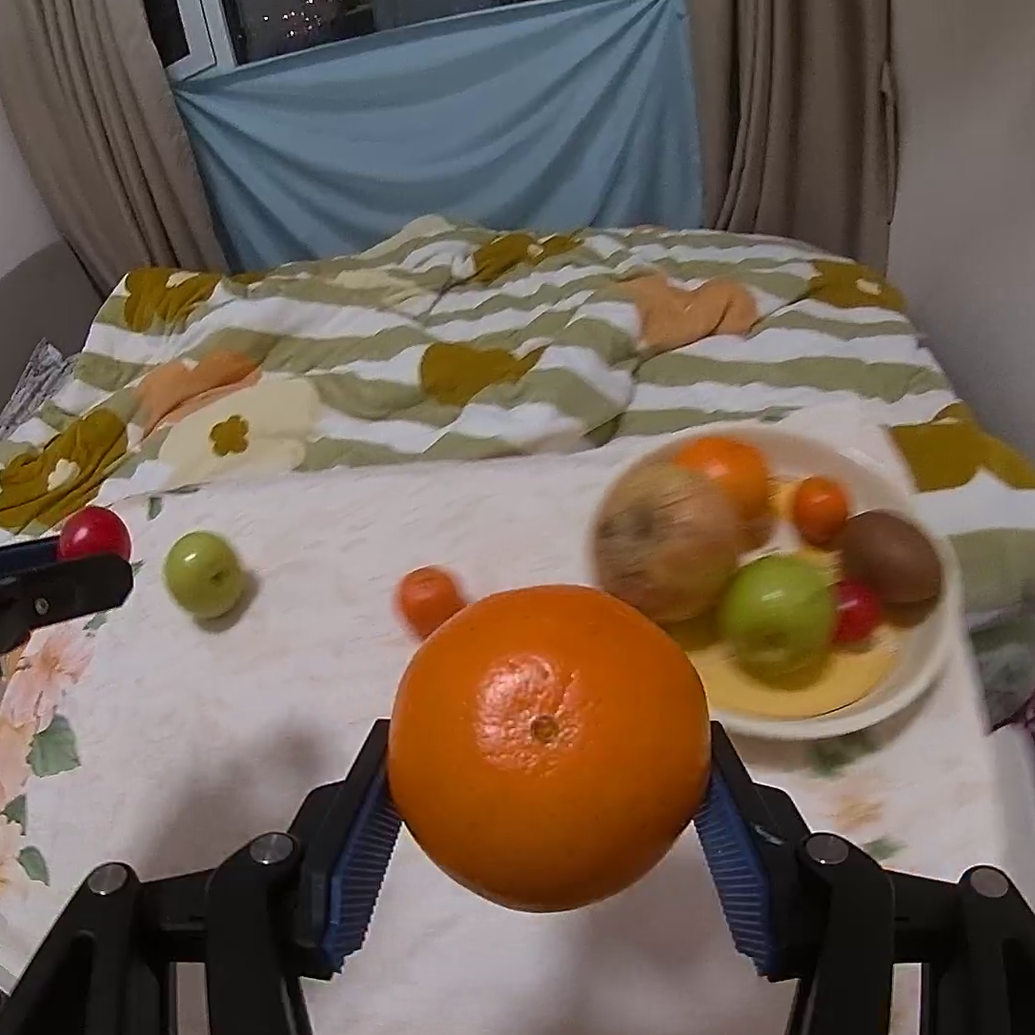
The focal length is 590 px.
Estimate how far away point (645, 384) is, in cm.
75.7
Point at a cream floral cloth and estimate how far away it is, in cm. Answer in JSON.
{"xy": [238, 746], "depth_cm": 27.8}
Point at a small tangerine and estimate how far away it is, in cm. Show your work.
Position in the image: (429, 597)
Endpoints: (400, 619), (454, 576)
Apparent size = √((454 - 400)² + (619 - 576)²) = 69 px
Physical size ≈ 3.5 cm
Depth = focal length · physical size / apparent size = 590 · 3.5 / 69 = 29.9 cm
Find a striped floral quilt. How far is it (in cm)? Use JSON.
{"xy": [505, 354], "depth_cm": 79.1}
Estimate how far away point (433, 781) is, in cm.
8.6
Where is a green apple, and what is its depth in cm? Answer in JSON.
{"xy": [205, 572], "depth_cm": 30.7}
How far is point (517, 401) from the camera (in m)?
0.641
